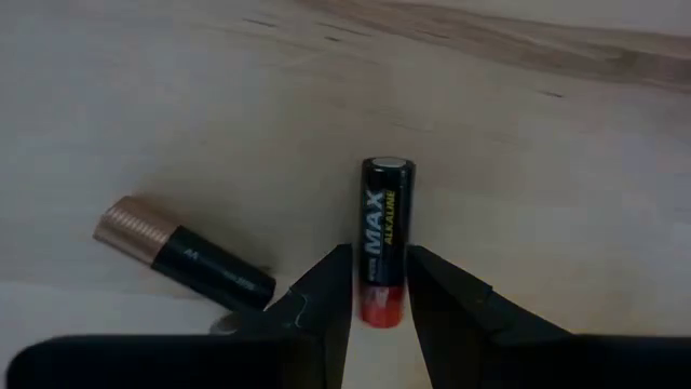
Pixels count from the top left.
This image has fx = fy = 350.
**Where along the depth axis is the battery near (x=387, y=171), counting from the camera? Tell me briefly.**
8.7 cm from the camera.

